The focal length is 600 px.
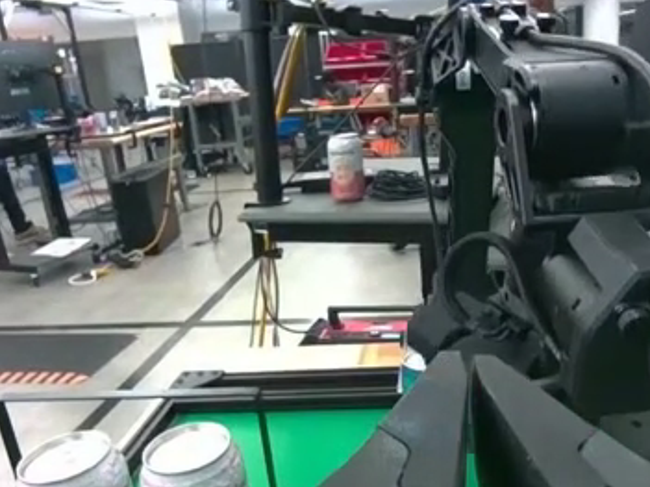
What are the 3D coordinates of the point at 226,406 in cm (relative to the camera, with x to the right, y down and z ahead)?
(-11.6, 19.9, 74.4)

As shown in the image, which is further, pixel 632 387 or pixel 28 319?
pixel 28 319

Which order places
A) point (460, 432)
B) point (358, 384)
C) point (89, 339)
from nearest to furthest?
1. point (460, 432)
2. point (358, 384)
3. point (89, 339)

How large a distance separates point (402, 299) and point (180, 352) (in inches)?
42.49

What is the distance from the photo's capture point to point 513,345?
33.8 cm

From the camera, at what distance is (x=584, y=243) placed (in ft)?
0.847

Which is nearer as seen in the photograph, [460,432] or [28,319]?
[460,432]

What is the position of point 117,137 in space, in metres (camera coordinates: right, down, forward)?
(-1.388, -0.714, 4.367)

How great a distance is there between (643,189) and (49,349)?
3134 mm

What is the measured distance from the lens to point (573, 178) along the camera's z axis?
28.2 cm

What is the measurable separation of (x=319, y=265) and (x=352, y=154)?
8.132 ft

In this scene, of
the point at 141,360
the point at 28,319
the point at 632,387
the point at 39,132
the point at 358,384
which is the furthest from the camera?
the point at 39,132

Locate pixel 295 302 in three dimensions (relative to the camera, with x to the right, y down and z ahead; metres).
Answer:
(-0.139, 0.304, 3.100)

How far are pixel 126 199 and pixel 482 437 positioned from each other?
4244mm

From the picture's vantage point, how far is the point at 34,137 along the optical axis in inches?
157.57

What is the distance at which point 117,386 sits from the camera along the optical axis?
101.45 inches

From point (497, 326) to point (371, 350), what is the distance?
50.3 centimetres

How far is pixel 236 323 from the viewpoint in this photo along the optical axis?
3057 millimetres

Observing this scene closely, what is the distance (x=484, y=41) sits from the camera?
395mm

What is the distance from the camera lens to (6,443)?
0.483 meters

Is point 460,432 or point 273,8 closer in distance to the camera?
point 460,432

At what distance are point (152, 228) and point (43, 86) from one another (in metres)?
1.107

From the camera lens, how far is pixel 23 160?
421.3 cm
